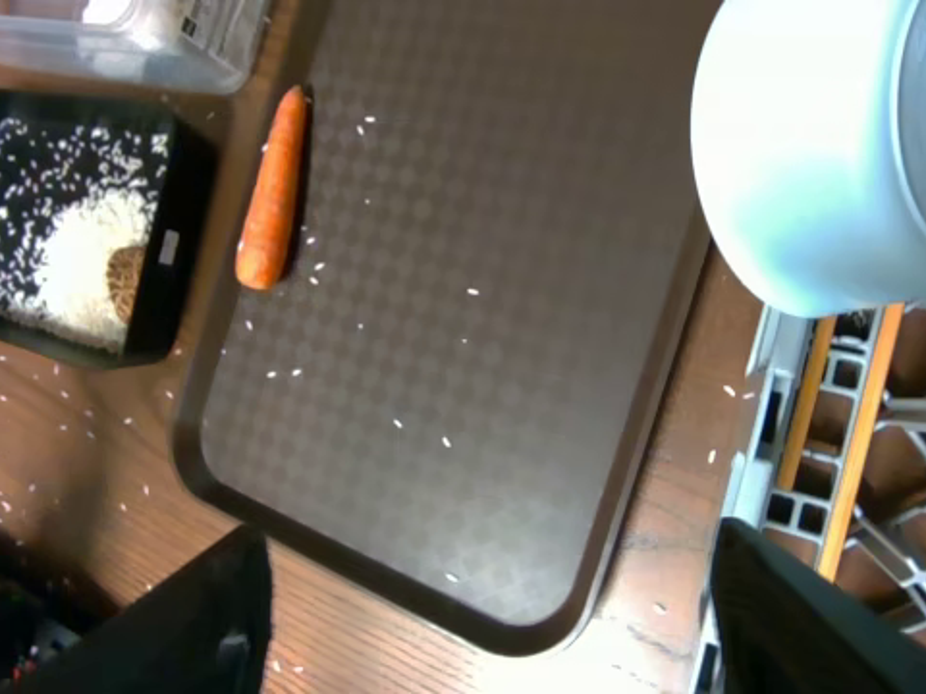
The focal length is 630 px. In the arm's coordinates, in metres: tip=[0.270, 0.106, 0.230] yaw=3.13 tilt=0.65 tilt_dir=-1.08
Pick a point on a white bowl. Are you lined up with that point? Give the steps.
White bowl: pixel (878, 105)
Where the gripper would land, going straight down: (664, 470)
Offset right in the image: about 0.072 m
Offset up in the image: about 0.101 m
Image right, in the arm's axes = (cos(yaw), sin(yaw)) = (cos(3.13), sin(3.13)) = (-1.000, 0.012)
Image up, in the arm's axes = (-sin(yaw), cos(yaw)) = (-0.012, -1.000)
Move = offset right * image right + offset up * image up = 0.072 * (-1.000, 0.012) + 0.101 * (-0.012, -1.000) = (-0.073, -0.100) m
New position = tip + move = (0.270, 0.106) + (-0.073, -0.100) = (0.197, 0.006) m
Length of the move = sqrt((-0.073)^2 + (-0.100)^2) = 0.124 m
Lined up (within 0.02 m)? 0.124 >= 0.02, so no
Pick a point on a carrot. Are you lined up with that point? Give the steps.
Carrot: pixel (274, 199)
Where the gripper would land, going straight down: (664, 470)
Offset right in the image: about -0.231 m
Offset up in the image: about 0.163 m
Image right, in the arm's axes = (cos(yaw), sin(yaw)) = (cos(3.13), sin(3.13)) = (-1.000, 0.012)
Image up, in the arm's axes = (-sin(yaw), cos(yaw)) = (-0.012, -1.000)
Move = offset right * image right + offset up * image up = -0.231 * (-1.000, 0.012) + 0.163 * (-0.012, -1.000) = (0.229, -0.166) m
New position = tip + move = (0.270, 0.106) + (0.229, -0.166) = (0.499, -0.060) m
Length of the move = sqrt(0.229^2 + (-0.166)^2) = 0.283 m
Lined up (within 0.02 m)? 0.283 >= 0.02, so no
